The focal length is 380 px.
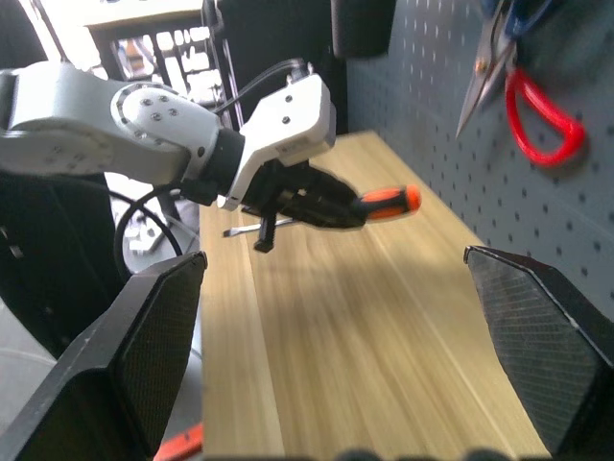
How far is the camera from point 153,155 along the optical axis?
9.33 inches

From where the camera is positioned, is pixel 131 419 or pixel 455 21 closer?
pixel 131 419

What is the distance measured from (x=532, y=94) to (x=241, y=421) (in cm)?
31.3

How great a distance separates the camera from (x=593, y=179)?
0.245m

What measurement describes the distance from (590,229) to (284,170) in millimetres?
214

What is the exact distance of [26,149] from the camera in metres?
0.213

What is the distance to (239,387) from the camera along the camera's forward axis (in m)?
0.289

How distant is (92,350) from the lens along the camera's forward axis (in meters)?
0.062

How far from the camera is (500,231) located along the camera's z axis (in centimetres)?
35.3

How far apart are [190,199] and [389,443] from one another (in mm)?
212

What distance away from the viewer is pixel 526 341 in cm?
7.8

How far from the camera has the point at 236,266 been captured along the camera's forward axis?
398mm

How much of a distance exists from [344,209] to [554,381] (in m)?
0.238

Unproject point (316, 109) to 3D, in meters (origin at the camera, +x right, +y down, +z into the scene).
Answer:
(0.008, -0.071, 0.223)

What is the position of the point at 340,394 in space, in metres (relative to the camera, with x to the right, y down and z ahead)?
(0.028, 0.120, 0.277)

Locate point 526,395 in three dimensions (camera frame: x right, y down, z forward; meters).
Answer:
(0.047, 0.035, 0.079)

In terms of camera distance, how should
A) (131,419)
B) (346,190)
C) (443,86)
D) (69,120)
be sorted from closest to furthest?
(131,419)
(69,120)
(346,190)
(443,86)

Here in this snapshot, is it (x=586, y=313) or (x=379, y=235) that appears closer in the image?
(x=586, y=313)

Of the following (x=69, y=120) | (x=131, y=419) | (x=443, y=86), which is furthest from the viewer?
(x=443, y=86)

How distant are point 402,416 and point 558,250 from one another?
0.571 feet

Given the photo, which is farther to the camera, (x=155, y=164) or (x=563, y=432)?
(x=155, y=164)

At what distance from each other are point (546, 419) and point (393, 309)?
0.867 feet

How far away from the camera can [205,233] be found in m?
0.447
